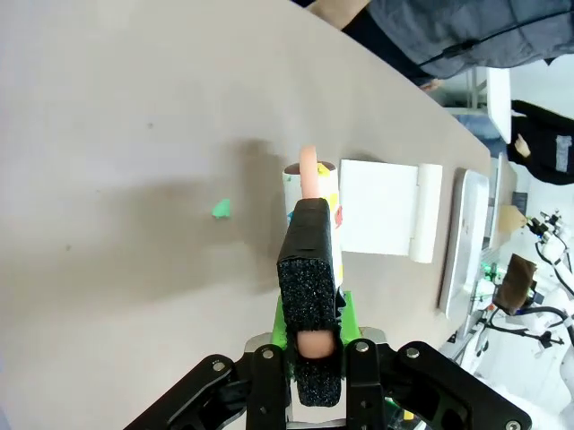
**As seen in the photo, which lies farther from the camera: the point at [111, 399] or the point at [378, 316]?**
That would be the point at [378, 316].

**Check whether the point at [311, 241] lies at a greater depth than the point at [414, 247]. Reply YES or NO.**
NO

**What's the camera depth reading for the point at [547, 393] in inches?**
Maybe 108.6 in.

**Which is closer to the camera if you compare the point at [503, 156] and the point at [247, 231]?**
The point at [247, 231] is closer to the camera.

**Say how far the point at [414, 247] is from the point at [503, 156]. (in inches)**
Approximately 82.3 in.

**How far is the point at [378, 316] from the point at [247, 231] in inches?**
I'd say 12.0 in.

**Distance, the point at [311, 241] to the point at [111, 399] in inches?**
~8.2 in

